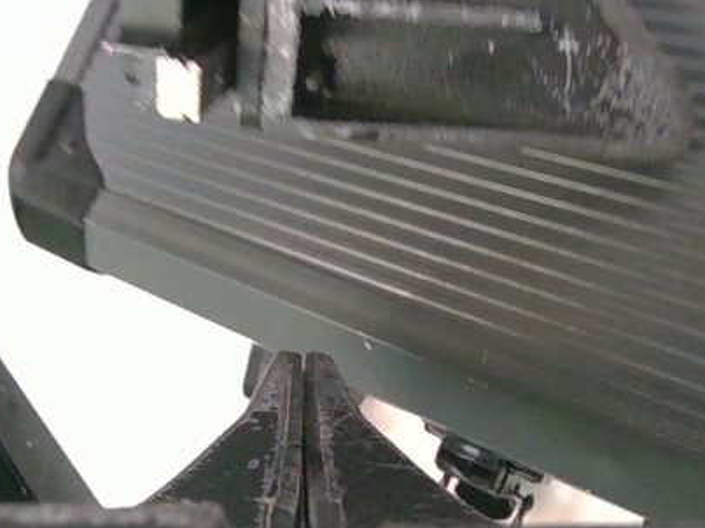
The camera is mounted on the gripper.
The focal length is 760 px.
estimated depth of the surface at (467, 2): 5.6 inches.
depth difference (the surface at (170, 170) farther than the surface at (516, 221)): 1.5 inches.
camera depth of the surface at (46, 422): 12.5 inches.
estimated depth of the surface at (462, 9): 5.6 inches.
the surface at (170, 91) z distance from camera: 4.9 inches.
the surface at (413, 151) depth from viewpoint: 7.1 inches.
